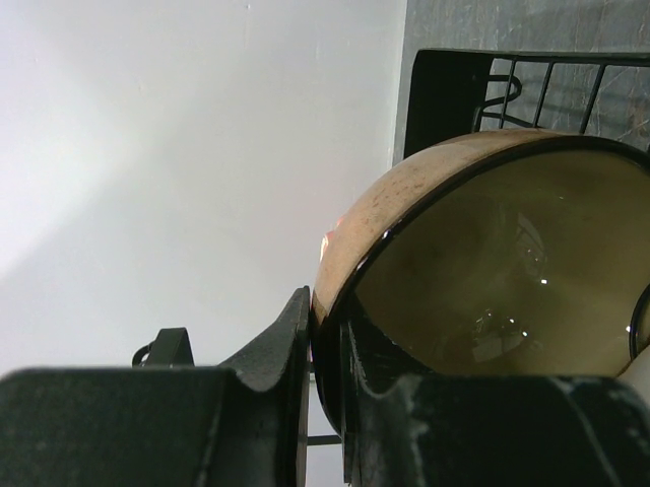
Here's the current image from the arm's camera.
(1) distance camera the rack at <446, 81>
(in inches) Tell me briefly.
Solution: The rack at <446, 81> sits 9.6in from the camera.
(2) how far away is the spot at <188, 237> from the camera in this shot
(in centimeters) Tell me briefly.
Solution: The spot at <188, 237> is at a depth of 62.5cm.
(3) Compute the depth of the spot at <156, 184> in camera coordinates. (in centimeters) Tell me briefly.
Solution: The spot at <156, 184> sits 58.4cm from the camera.
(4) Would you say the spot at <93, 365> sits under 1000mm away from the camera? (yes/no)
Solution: Yes.
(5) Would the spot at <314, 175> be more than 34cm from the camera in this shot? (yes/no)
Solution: Yes.
